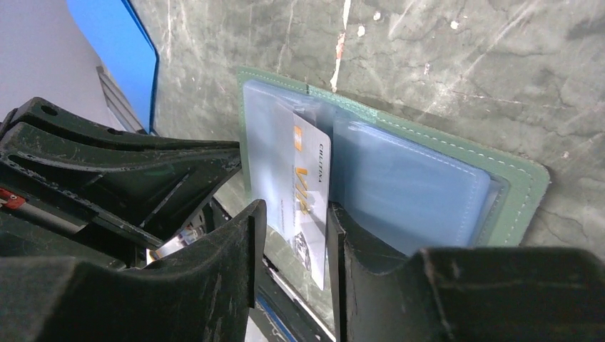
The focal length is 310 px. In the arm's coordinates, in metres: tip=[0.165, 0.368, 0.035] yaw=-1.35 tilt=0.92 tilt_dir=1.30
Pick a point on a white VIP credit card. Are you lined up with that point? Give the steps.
White VIP credit card: pixel (308, 178)
Where the gripper would land, going straight down: (308, 202)
Gap right in the picture ≈ -0.001 m
Gap up in the picture ≈ 0.014 m
Picture right, in the arm's axes = (cos(yaw), sin(yaw)) = (cos(-1.35), sin(-1.35)) = (0.219, -0.976)
Picture up, in the arm's axes = (-sin(yaw), cos(yaw)) = (0.976, 0.219)
Move = gap right × picture right + gap up × picture up = -0.001 × (0.219, -0.976) + 0.014 × (0.976, 0.219) = (0.013, 0.004) m
Target = tip + move = (0.165, 0.368) + (0.013, 0.004) = (0.178, 0.372) m
Length of the move = √(0.013² + 0.004²) = 0.014 m
Lined up (within 0.02 m)? 0.014 < 0.02, so yes
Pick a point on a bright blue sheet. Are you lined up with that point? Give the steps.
Bright blue sheet: pixel (114, 43)
Where the gripper would land, going straight down: (308, 202)
Gap right in the picture ≈ -0.345 m
Gap up in the picture ≈ 0.050 m
Picture right, in the arm's axes = (cos(yaw), sin(yaw)) = (cos(-1.35), sin(-1.35)) = (0.219, -0.976)
Picture up, in the arm's axes = (-sin(yaw), cos(yaw)) = (0.976, 0.219)
Move = gap right × picture right + gap up × picture up = -0.345 × (0.219, -0.976) + 0.050 × (0.976, 0.219) = (-0.027, 0.348) m
Target = tip + move = (0.165, 0.368) + (-0.027, 0.348) = (0.138, 0.716) m
Length of the move = √((-0.027)² + 0.348²) = 0.349 m
Lined up (within 0.02 m)? 0.349 ≥ 0.02, so no
